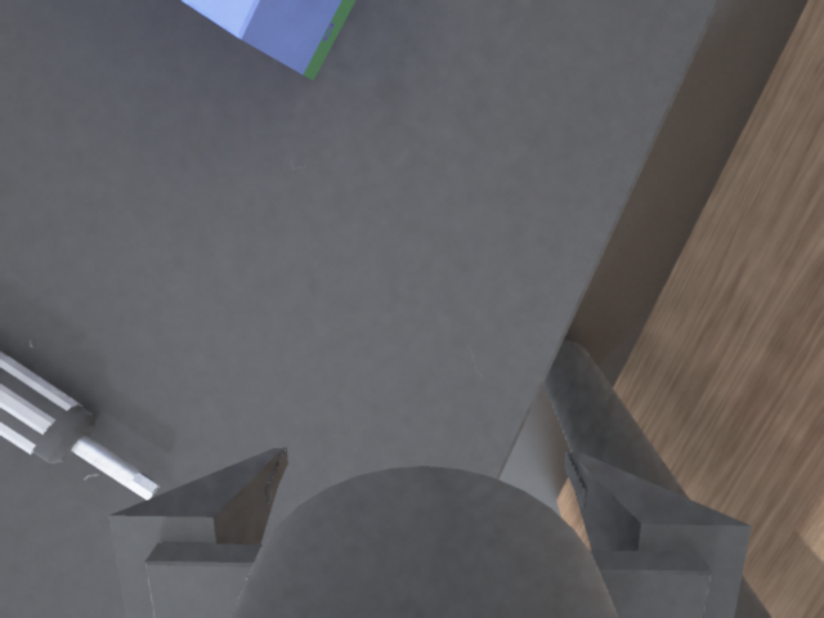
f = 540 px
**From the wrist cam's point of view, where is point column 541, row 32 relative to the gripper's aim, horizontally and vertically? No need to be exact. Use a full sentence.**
Centering the claw on point column 541, row 32 means moving it 38 millimetres to the right and 125 millimetres up.

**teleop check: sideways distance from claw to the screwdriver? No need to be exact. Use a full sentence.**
To be in line with the screwdriver, the fingertips should slide 144 millimetres to the left.

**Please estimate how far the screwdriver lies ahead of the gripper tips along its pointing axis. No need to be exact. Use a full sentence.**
The fingertips would come level with the screwdriver after a forward move of 47 millimetres.

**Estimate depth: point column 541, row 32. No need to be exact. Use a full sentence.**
The range from the camera to point column 541, row 32 is 182 millimetres.

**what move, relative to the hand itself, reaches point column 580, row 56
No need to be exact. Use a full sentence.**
My fingers reach point column 580, row 56 once I move 51 millimetres to the right, 117 millimetres up and 59 millimetres forward.

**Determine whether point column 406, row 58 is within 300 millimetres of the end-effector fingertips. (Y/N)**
Y.

